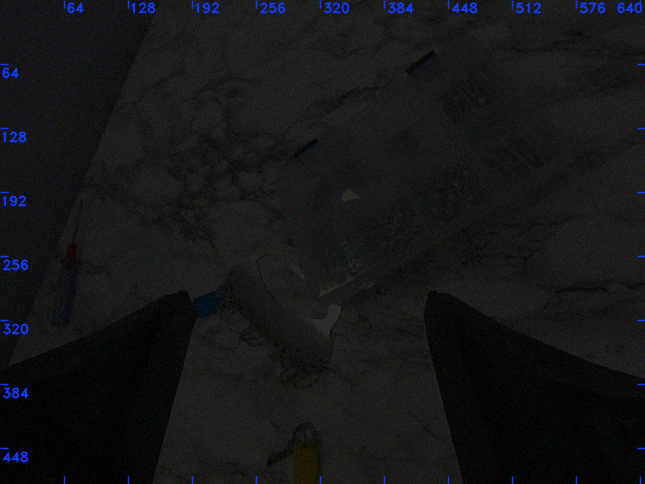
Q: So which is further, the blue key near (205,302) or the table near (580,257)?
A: blue key
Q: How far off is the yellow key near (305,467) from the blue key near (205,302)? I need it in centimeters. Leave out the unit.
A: 19.1
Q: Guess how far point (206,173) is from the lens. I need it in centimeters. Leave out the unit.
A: 51.3
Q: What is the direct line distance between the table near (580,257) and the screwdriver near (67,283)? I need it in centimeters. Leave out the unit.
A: 61.5
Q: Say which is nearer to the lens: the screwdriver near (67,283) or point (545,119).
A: point (545,119)
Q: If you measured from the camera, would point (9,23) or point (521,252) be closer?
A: point (521,252)
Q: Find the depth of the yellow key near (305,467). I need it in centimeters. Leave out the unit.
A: 31.9
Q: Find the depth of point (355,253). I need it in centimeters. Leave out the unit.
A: 31.9
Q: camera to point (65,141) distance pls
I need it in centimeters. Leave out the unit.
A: 71.5
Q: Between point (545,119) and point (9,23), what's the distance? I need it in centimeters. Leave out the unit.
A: 75.8
